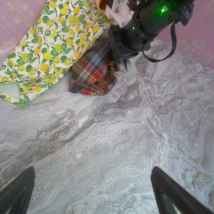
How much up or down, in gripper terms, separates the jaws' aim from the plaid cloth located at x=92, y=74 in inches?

Up: 0.3in

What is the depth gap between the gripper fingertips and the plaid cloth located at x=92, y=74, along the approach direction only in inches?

11.0in

